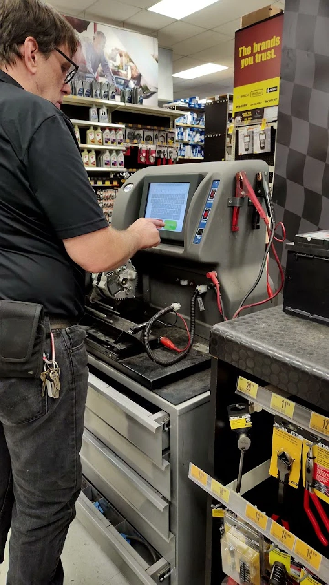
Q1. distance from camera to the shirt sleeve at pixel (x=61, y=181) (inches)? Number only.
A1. 42.8

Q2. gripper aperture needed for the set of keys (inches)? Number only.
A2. 1.7

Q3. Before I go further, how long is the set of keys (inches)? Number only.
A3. 5.6

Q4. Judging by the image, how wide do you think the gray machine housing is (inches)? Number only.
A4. 19.1

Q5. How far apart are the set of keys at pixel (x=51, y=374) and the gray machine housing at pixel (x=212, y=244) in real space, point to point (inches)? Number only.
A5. 21.6

